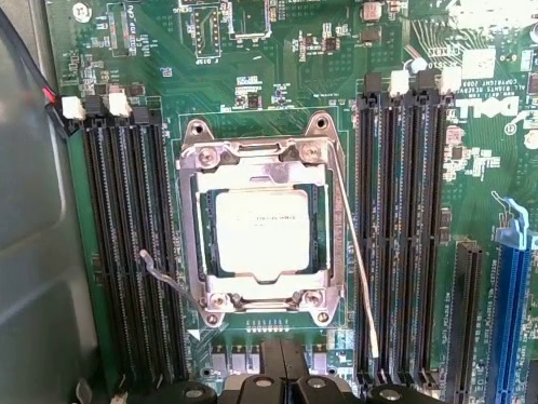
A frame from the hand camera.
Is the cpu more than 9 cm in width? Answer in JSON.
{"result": false}
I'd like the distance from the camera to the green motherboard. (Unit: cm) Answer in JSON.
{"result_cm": 18.1}
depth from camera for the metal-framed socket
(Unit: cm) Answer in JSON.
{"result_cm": 20.6}
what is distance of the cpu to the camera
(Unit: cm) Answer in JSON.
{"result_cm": 19.9}
